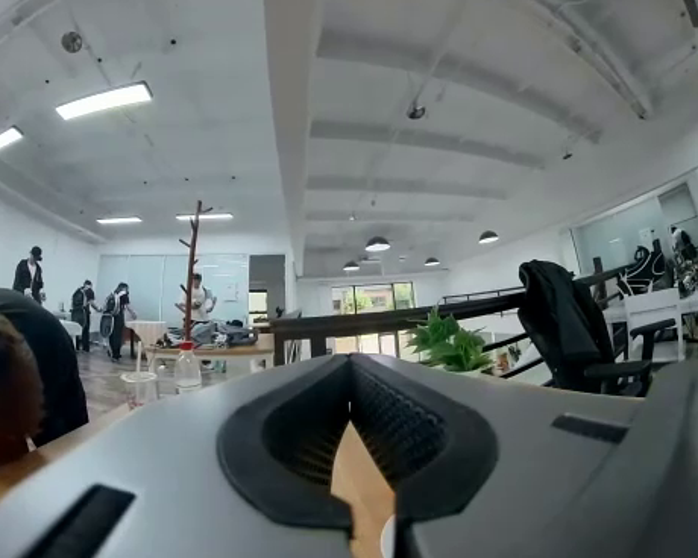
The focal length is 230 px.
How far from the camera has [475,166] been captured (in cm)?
452.6

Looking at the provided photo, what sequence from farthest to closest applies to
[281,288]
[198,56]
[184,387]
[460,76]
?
[281,288] > [460,76] > [198,56] > [184,387]

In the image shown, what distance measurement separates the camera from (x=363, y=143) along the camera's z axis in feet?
12.10

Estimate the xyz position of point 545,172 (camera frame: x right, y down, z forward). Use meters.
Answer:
(5.384, -2.723, 4.675)

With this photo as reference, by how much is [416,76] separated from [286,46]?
2.48 m

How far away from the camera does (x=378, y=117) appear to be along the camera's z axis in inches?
122.27

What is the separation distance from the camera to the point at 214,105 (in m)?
2.41

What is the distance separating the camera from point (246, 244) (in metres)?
5.78

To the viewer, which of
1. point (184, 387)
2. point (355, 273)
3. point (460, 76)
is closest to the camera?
point (184, 387)

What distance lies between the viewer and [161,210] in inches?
199.72

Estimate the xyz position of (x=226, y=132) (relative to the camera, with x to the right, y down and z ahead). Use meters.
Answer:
(-2.011, -2.327, 3.003)

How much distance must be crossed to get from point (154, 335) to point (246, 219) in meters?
3.78

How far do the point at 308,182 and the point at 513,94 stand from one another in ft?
13.87

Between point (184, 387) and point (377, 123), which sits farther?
point (377, 123)

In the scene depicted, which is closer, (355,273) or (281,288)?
(281,288)

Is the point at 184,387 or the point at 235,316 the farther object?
the point at 235,316

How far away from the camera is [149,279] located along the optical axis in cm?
499.2

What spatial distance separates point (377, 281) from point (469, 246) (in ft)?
11.73

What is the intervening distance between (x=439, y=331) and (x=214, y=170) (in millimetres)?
5052

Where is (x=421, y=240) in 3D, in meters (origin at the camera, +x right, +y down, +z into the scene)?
(2.570, -1.343, 7.872)

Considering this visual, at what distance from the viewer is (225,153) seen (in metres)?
3.51

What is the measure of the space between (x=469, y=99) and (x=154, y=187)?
21.792 ft

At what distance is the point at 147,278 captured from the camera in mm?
4982
